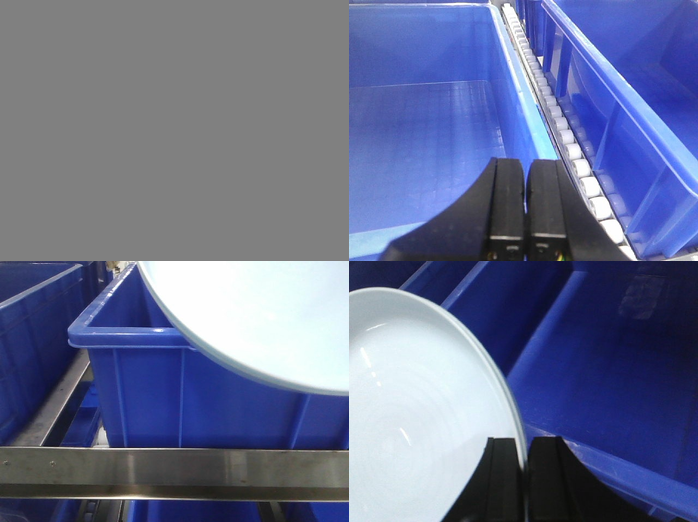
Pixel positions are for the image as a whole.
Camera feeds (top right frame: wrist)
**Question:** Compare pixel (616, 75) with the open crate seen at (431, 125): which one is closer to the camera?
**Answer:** pixel (616, 75)

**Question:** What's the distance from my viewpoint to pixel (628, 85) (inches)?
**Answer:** 12.1

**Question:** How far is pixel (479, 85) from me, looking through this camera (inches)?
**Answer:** 22.2

